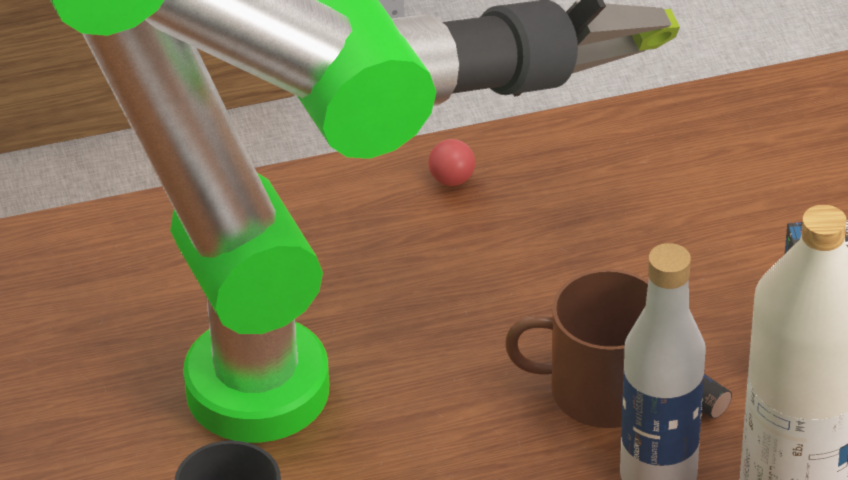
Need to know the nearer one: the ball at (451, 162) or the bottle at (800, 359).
the bottle
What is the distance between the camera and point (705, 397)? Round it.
233 centimetres
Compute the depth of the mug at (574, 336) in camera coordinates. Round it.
238 centimetres
